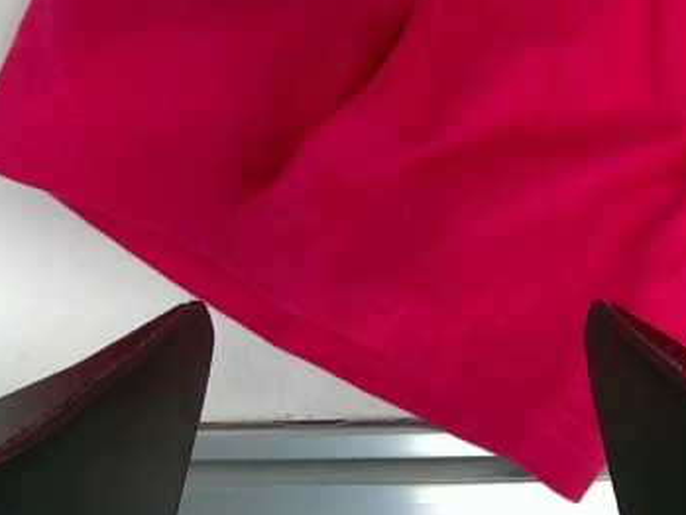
Camera distance of the surface at column 63, row 451? 0.091 m
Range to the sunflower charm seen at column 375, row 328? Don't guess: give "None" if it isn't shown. None
Find the distance between the metal rail seen at column 360, row 447 and the camera. Don't guess: give "None" if it isn't shown. 0.259 m
Where along the depth axis is the surface at column 657, row 478, counting from the camera? 0.108 m
Where in the image do you see the magenta t-shirt, and how far from the camera (in metres)? Don't guess: give "None" if it isn't shown. column 419, row 4, 0.215 m
